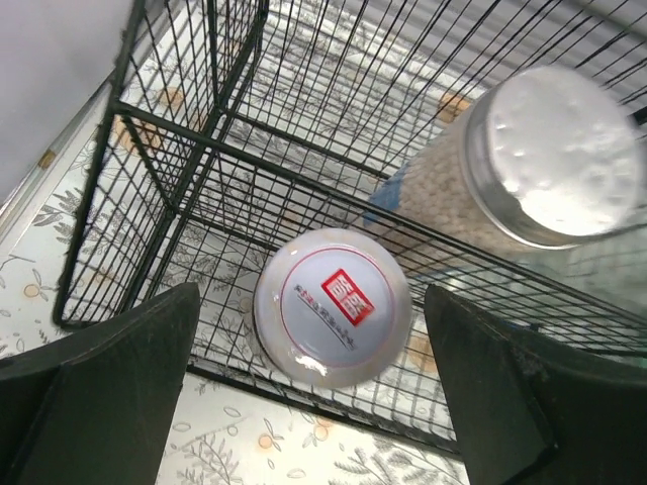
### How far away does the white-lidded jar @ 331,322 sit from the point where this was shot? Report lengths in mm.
145 mm

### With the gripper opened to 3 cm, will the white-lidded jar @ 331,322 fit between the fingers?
no

